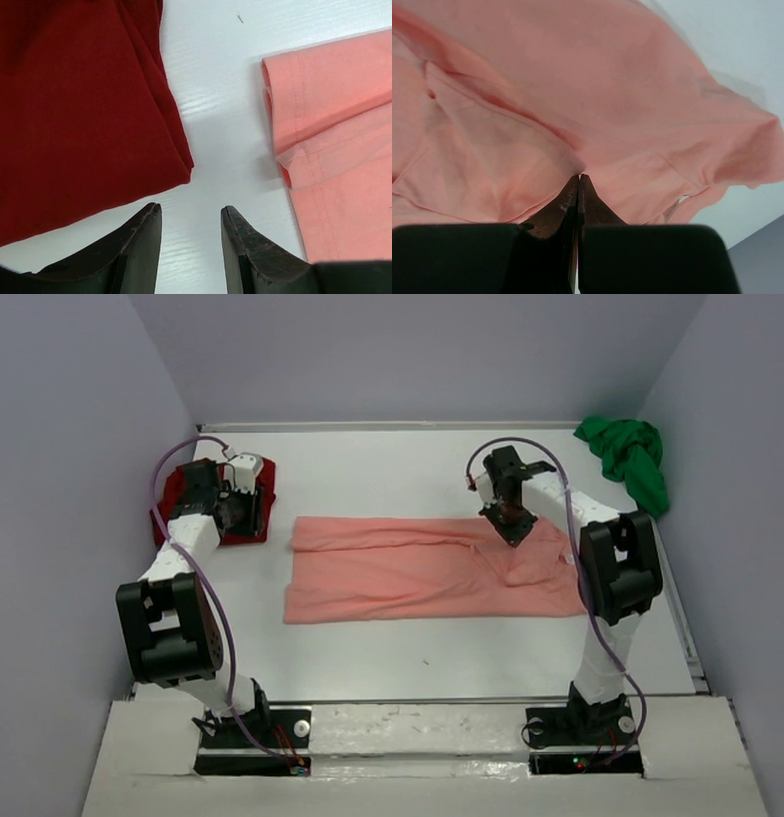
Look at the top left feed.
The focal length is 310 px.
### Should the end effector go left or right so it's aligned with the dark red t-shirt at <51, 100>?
left

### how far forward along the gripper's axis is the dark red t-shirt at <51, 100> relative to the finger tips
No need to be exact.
83 mm

